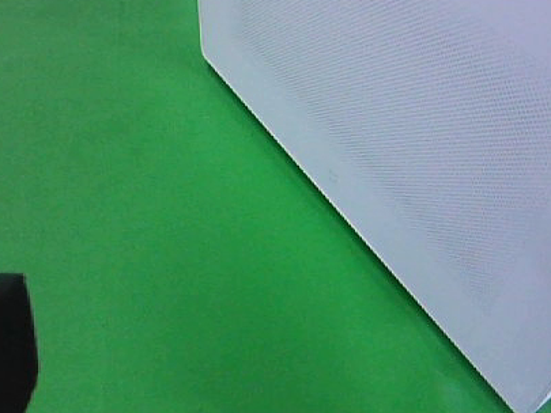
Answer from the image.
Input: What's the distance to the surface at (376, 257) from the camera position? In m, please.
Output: 0.432
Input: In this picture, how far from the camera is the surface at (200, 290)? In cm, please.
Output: 41.7
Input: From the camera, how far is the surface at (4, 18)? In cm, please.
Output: 56.3
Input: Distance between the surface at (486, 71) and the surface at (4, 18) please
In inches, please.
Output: 17.7
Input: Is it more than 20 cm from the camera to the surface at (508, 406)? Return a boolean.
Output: True
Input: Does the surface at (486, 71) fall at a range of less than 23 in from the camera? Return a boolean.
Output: True
